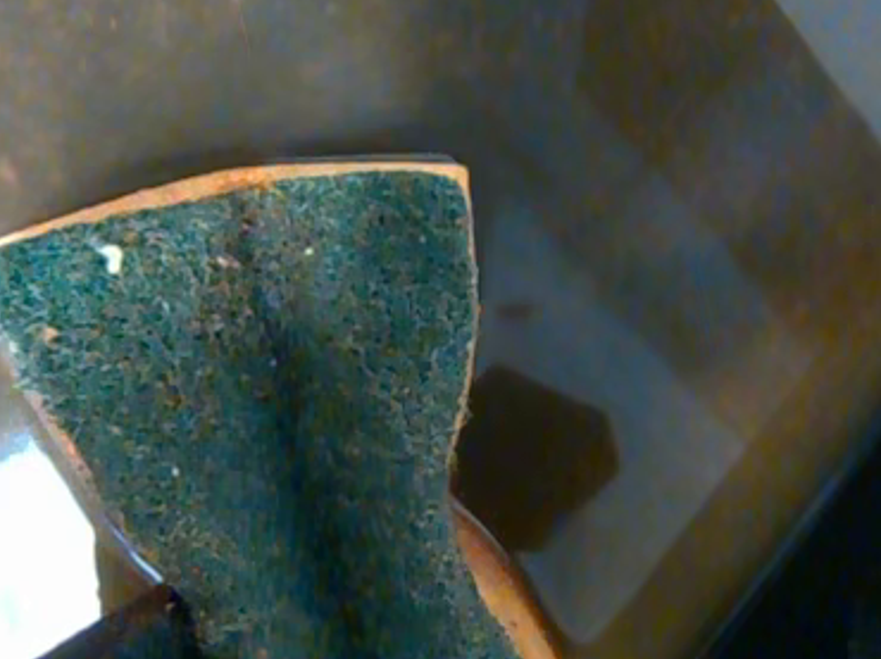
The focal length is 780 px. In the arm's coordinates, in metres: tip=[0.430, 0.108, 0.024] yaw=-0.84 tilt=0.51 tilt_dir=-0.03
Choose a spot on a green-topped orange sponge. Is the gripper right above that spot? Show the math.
Green-topped orange sponge: pixel (284, 448)
Spot straight below the gripper: (477, 525)
Offset right in the picture ~ -0.029 m
Offset up in the picture ~ 0.021 m
Picture right, in the arm's axes = (cos(yaw), sin(yaw)) = (cos(-0.84), sin(-0.84)) = (0.667, -0.745)
Picture up, in the arm's axes = (-sin(yaw), cos(yaw)) = (0.745, 0.667)
Move = offset right * picture right + offset up * picture up = -0.029 * (0.667, -0.745) + 0.021 * (0.745, 0.667) = (-0.004, 0.036) m
Target = tip + move = (0.430, 0.108) + (-0.004, 0.036) = (0.426, 0.144) m
Length of the move = sqrt((-0.004)**2 + 0.036**2) = 0.036 m
Lined up (within 0.02 m)? 0.036 >= 0.02, so no
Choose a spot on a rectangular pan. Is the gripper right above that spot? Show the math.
Rectangular pan: pixel (698, 353)
Spot straight below the gripper: (477, 525)
Offset right in the picture ~ 0.039 m
Offset up in the picture ~ 0.025 m
Picture right, in the arm's axes = (cos(yaw), sin(yaw)) = (cos(-0.84), sin(-0.84)) = (0.667, -0.745)
Picture up, in the arm's axes = (-sin(yaw), cos(yaw)) = (0.745, 0.667)
Move = offset right * picture right + offset up * picture up = 0.039 * (0.667, -0.745) + 0.025 * (0.745, 0.667) = (0.045, -0.012) m
Target = tip + move = (0.430, 0.108) + (0.045, -0.012) = (0.475, 0.096) m
Length of the move = sqrt(0.045**2 + (-0.012)**2) = 0.047 m
Lined up (within 0.02 m)? 0.047 >= 0.02, so no
